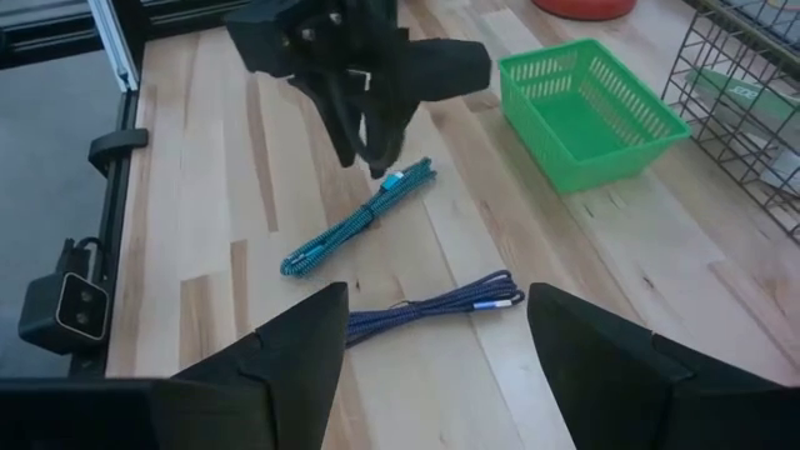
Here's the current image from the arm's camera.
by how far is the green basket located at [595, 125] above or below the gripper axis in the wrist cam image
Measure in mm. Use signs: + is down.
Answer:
-8
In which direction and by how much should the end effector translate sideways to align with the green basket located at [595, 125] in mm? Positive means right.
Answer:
191
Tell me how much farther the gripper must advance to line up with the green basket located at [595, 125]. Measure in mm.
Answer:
334
